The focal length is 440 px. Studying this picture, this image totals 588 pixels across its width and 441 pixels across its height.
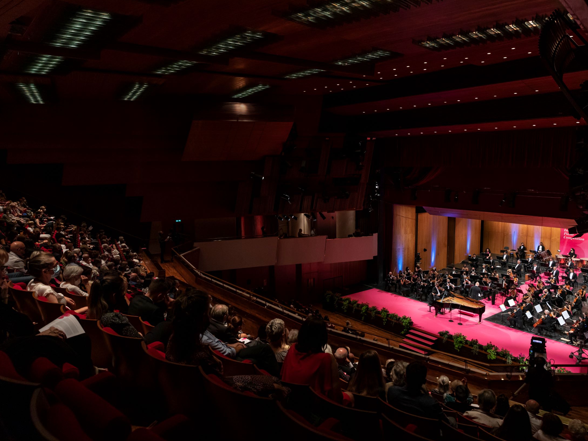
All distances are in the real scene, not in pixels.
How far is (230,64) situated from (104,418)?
22.1 feet

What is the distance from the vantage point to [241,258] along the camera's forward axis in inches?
568

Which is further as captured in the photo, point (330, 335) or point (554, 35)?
point (330, 335)

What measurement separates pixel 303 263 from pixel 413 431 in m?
13.7

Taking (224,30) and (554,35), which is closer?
(554,35)

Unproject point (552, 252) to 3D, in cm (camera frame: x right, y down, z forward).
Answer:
(1060, 130, 1793)

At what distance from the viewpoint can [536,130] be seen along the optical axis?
11.1 metres

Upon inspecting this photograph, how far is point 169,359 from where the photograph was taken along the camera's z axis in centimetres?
211

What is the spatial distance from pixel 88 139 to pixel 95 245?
2.72 meters

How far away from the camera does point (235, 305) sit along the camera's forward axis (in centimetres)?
1004

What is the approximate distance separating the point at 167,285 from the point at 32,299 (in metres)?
0.93

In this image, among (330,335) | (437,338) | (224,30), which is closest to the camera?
(224,30)

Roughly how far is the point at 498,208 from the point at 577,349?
4399 millimetres

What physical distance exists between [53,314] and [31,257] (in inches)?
23.2

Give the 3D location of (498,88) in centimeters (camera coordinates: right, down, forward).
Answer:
(415, -268, 890)

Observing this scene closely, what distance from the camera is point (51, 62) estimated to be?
19.2 feet

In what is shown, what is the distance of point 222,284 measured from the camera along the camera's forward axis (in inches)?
440

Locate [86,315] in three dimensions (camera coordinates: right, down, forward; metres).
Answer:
(-1.42, 0.65, 3.06)

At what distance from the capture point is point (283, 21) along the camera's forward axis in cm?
496

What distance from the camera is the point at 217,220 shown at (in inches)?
641

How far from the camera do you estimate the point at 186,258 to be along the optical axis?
1286cm

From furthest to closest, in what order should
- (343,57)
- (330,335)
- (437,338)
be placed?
1. (437,338)
2. (330,335)
3. (343,57)

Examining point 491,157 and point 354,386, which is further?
point 491,157
